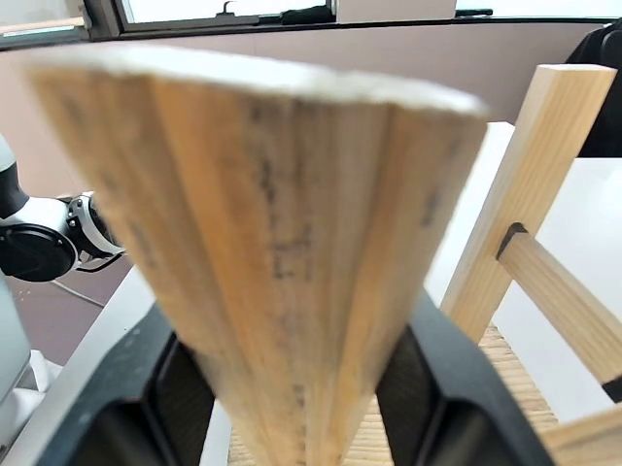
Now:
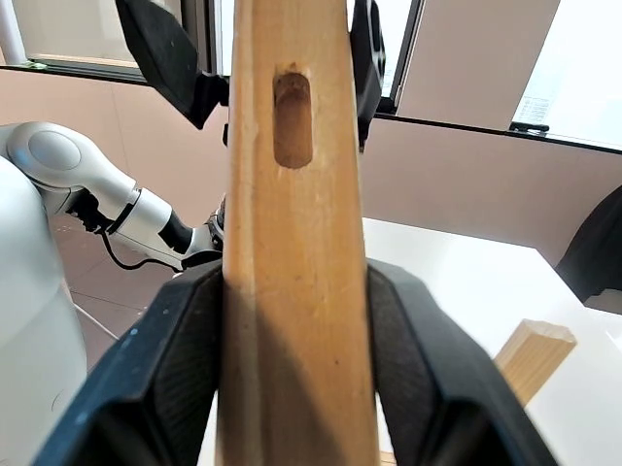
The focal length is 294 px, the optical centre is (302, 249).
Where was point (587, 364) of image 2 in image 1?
[587, 201]
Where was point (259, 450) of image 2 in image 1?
moved
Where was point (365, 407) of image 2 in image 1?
moved
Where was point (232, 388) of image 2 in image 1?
on the gripper
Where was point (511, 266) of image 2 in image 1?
[487, 140]
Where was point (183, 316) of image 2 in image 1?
on the gripper
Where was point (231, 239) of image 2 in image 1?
moved
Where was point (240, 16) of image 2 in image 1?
out of view
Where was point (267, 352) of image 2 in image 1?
moved
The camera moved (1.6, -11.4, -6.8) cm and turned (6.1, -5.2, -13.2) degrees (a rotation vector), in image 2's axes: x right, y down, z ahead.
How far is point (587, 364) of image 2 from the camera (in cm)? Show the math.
In image 1: (587, 201)
Lens distortion: small
Without the rotation = (587, 201) rotated by (-6.1, 5.2, 13.2) degrees = (644, 305)
Shift in y = 305 − 364 = -59 px
Pixels from centre = 305 − 249 = 56 px
Depth = (focal length × move down − pixels from centre × move ahead) ÷ shift = (294 × (-11.4) − 56 × (-6.8)) ÷ (-59) = (-3351.6 − (-380.8)) ÷ (-59) = -2970.8 ÷ (-59) = 50.4 cm
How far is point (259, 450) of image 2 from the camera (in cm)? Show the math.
In image 1: it moved, so can't triangulate
Estimated depth ≈ 7.2 cm
